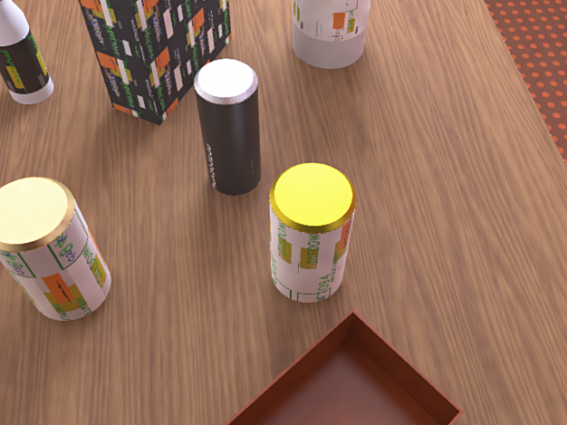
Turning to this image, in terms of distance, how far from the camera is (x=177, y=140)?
0.636m

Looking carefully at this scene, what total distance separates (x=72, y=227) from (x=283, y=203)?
0.506 feet

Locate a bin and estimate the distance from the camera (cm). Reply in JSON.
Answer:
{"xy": [335, 420], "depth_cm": 46.5}

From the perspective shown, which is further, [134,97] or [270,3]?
[270,3]

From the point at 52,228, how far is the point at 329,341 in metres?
0.224

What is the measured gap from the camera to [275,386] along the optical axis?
0.443m

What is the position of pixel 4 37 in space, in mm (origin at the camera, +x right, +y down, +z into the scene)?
(-270, -170, 592)

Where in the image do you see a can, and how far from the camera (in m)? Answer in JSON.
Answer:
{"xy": [310, 230], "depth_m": 0.429}

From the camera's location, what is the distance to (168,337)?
50.8 centimetres

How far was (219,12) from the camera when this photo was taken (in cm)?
67.7

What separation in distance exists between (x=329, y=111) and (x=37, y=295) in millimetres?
357

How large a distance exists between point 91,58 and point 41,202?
324 millimetres

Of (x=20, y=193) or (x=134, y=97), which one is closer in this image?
(x=20, y=193)

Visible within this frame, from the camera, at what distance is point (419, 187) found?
603 millimetres

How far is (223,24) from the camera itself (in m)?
0.696

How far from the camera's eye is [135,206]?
58.7 centimetres

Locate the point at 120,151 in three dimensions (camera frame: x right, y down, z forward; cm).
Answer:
(-16.9, -6.3, 62.6)

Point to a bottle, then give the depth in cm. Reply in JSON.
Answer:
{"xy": [9, 41], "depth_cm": 59.7}

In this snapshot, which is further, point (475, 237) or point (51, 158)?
point (51, 158)

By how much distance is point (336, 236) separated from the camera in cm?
44.1
